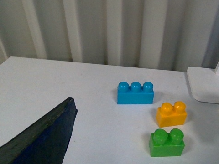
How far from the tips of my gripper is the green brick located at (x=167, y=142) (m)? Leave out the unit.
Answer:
0.291
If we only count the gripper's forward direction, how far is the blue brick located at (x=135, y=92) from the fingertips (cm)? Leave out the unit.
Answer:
30.6
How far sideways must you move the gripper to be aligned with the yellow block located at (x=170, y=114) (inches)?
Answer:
right 3.1
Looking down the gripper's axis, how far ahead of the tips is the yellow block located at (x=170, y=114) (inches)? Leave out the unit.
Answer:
9.2
